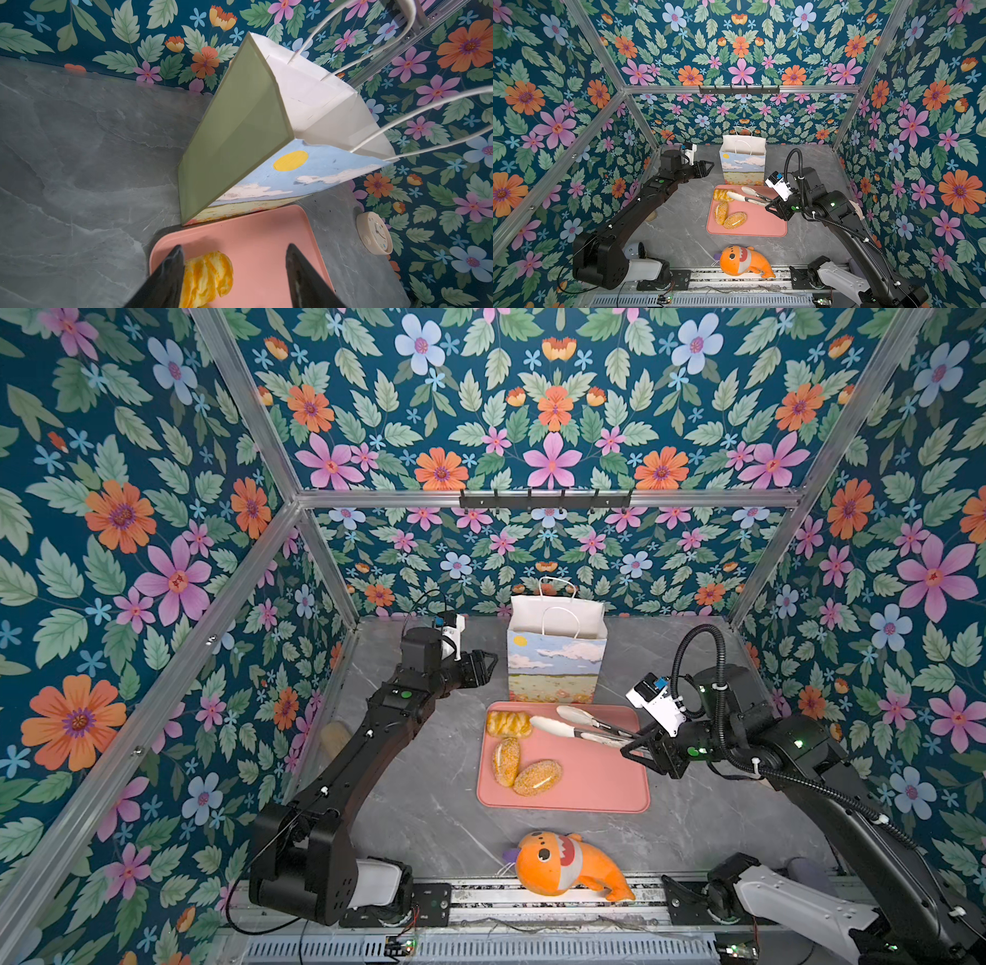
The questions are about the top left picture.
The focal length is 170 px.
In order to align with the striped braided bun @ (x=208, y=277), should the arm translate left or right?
Looks like left.
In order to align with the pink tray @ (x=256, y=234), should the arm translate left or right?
Looks like right.
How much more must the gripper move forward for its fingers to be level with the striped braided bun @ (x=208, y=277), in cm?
9 cm.
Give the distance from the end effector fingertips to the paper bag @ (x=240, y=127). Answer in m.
Around 0.10 m, I'd say.
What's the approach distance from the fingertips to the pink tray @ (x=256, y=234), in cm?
It's 20 cm.
